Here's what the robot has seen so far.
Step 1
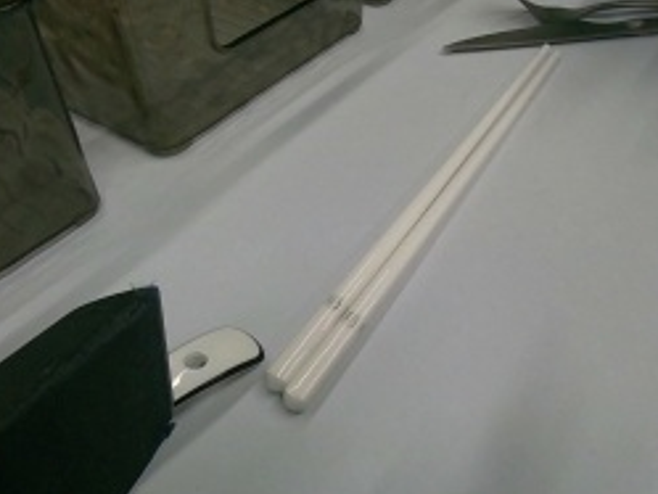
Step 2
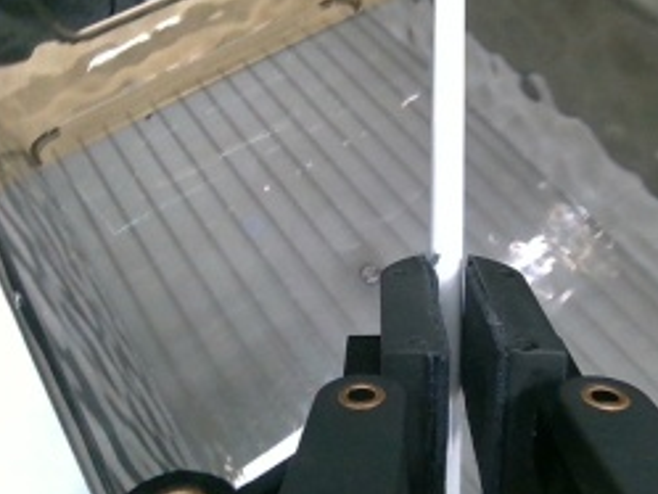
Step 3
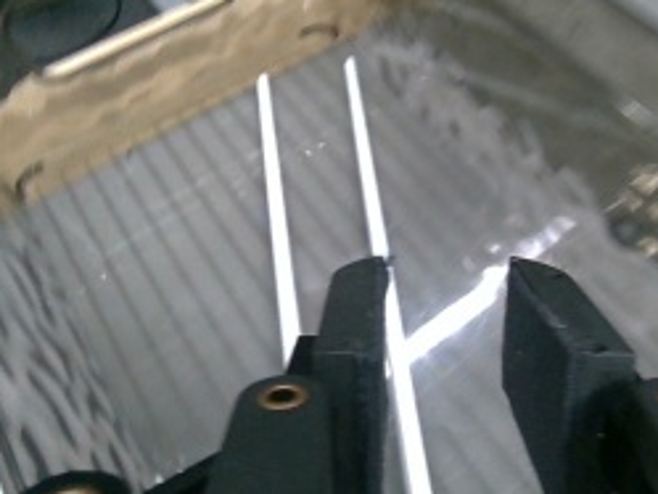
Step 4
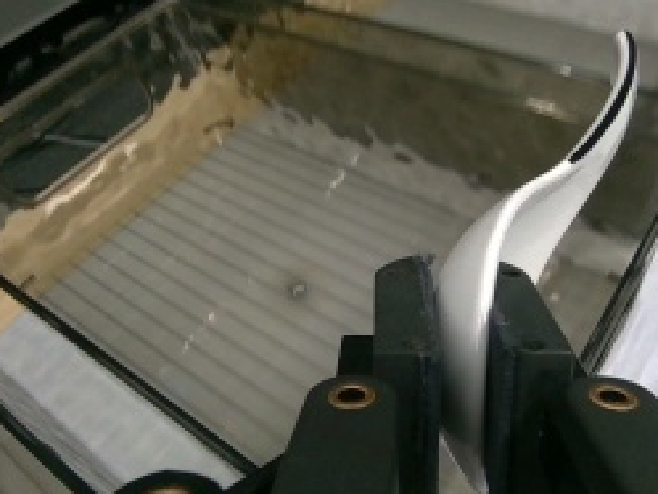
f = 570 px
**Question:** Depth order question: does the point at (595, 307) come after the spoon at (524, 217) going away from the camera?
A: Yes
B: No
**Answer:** A: Yes

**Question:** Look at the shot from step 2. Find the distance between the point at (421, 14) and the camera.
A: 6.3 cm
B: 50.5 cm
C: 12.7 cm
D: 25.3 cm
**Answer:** D: 25.3 cm

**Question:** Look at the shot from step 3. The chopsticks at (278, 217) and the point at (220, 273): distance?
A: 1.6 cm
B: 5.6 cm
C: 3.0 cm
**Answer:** C: 3.0 cm

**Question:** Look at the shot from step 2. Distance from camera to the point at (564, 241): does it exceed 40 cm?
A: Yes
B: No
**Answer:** B: No

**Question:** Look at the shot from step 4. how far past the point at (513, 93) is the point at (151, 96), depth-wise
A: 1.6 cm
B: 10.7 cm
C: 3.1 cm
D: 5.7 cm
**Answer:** B: 10.7 cm

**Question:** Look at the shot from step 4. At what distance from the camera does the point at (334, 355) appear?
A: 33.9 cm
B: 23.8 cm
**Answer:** B: 23.8 cm

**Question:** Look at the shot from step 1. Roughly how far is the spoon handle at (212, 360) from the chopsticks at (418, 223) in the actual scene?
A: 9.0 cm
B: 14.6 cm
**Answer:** A: 9.0 cm

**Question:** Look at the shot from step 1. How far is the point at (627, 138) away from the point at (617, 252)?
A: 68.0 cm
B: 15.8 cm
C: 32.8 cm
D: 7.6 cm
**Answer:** D: 7.6 cm

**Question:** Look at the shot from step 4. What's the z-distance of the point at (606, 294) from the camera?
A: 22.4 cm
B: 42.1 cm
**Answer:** A: 22.4 cm

